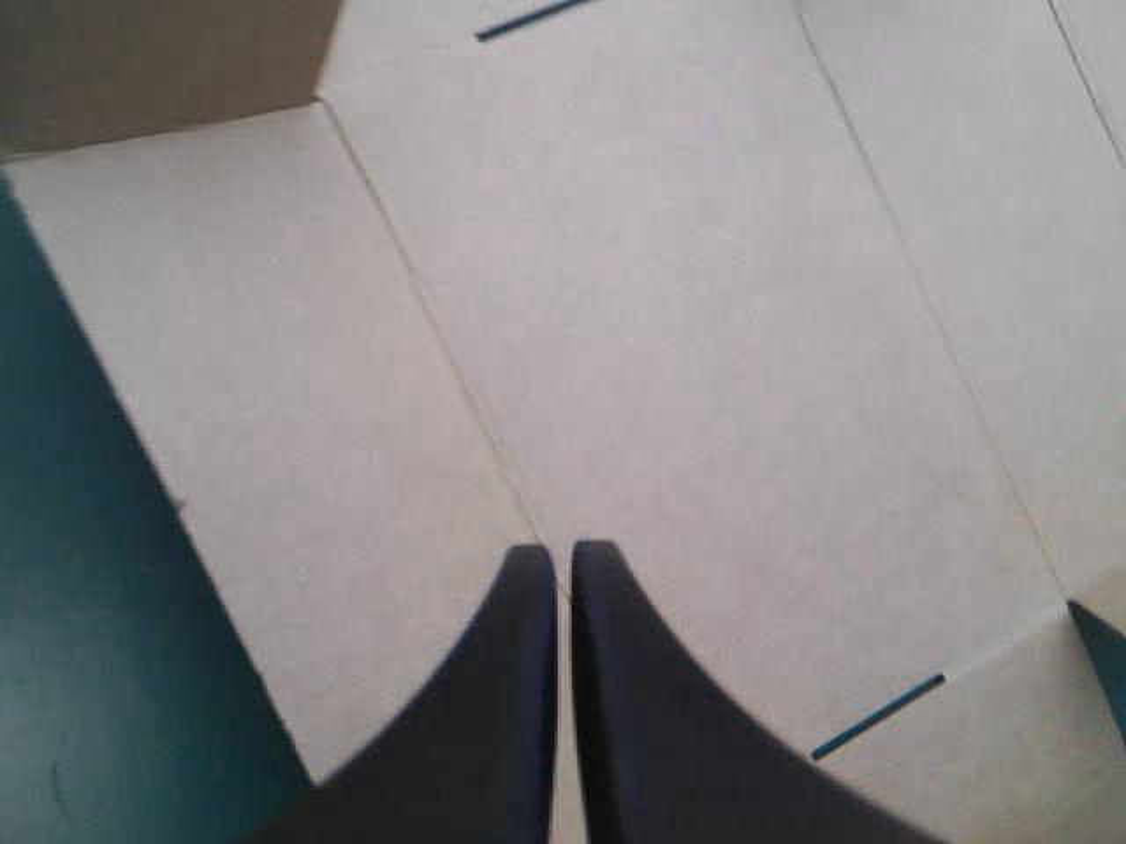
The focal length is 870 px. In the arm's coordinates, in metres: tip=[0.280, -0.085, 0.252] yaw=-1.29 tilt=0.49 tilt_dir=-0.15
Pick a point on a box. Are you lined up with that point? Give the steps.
Box: pixel (706, 352)
Where the gripper would land: (447, 517)
Offset right in the image ≈ 0.092 m
Offset up in the image ≈ 0.053 m
Image right, in the arm's axes = (cos(yaw), sin(yaw)) = (cos(-1.29), sin(-1.29)) = (0.277, -0.961)
Image up, in the arm's axes = (-sin(yaw), cos(yaw)) = (0.961, 0.277)
Move = offset right × image right + offset up × image up = 0.092 × (0.277, -0.961) + 0.053 × (0.961, 0.277) = (0.076, -0.074) m
New position = tip + move = (0.280, -0.085) + (0.076, -0.074) = (0.356, -0.159) m
Length of the move = √(0.076² + (-0.074)²) = 0.106 m
Lined up (within 0.02 m)? 0.106 ≥ 0.02, so no
